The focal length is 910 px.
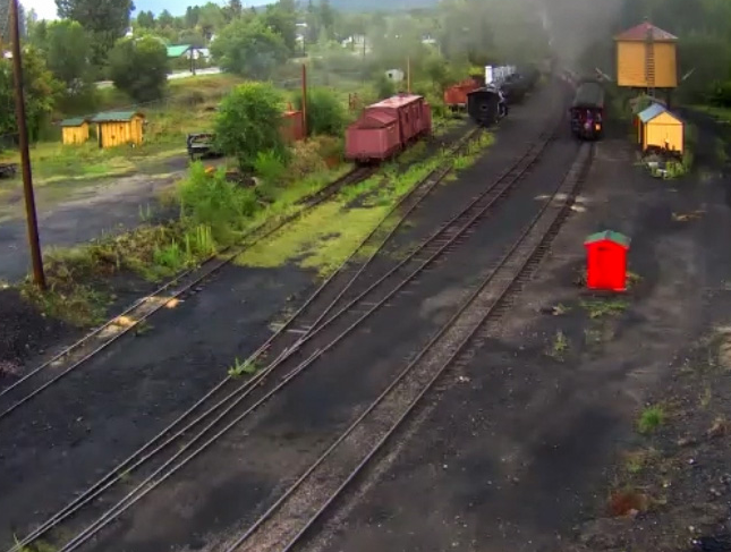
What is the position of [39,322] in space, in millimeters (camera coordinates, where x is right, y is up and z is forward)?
(-6195, -881, 17255)

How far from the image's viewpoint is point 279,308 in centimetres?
1804

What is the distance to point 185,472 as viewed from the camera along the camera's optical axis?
37.8 feet

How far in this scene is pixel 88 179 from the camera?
33.7 metres

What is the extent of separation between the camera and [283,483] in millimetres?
11147

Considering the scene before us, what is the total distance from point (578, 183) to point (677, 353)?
50.0ft

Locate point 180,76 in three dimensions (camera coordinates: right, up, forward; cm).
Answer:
(-1601, 1729, 7859)

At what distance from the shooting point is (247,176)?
29.0m

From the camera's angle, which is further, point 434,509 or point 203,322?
point 203,322

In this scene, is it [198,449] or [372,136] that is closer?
[198,449]

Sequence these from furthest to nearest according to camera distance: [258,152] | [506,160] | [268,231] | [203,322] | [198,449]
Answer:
[506,160] → [258,152] → [268,231] → [203,322] → [198,449]

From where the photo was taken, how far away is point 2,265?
68.7 feet

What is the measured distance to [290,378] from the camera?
47.3ft

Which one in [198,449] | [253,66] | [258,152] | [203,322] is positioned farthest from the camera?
[253,66]

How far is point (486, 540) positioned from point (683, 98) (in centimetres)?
5104

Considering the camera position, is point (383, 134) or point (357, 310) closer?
point (357, 310)

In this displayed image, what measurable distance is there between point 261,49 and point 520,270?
186ft

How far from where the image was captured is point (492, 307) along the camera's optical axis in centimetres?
1729

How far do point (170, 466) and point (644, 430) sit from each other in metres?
6.28

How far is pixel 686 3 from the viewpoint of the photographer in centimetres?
5920

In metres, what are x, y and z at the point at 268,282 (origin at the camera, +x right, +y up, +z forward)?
(-2.13, -0.15, 19.88)

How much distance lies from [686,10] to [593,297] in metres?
47.8

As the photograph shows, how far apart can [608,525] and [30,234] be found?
13.0 m
